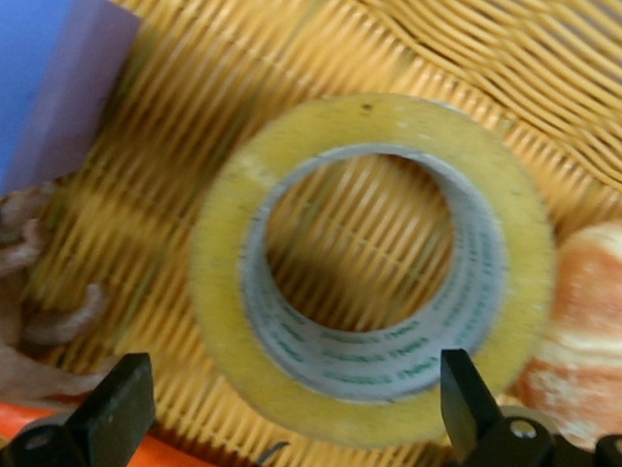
Q: Suppose the croissant is dragged straight away from the tape. Which way does it move in the camera's view, left or right?
A: right
Q: To get farther from the croissant, which way should the gripper slide sideways in the camera's view, right or left?
A: left
